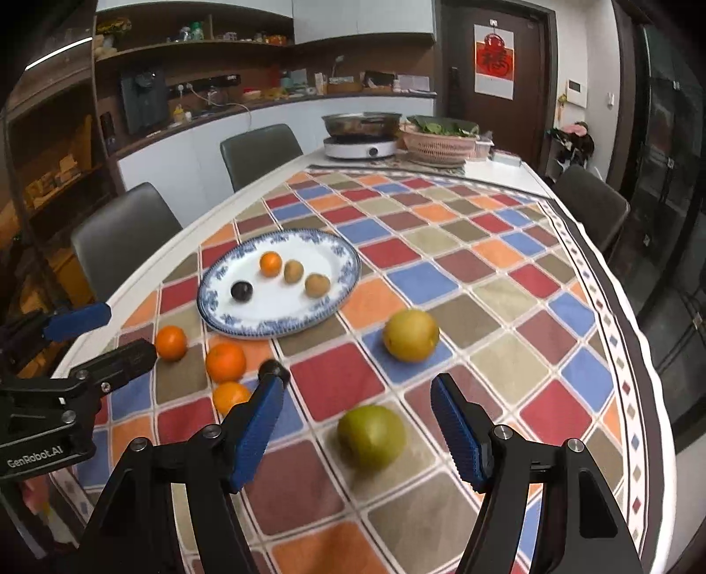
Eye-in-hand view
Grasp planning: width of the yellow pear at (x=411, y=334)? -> 0.050 m.
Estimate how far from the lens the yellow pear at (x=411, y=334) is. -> 0.223 m.
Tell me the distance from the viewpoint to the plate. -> 0.284 m.
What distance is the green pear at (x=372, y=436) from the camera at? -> 0.157 m.
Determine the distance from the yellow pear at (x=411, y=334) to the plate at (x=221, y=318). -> 0.210 m.
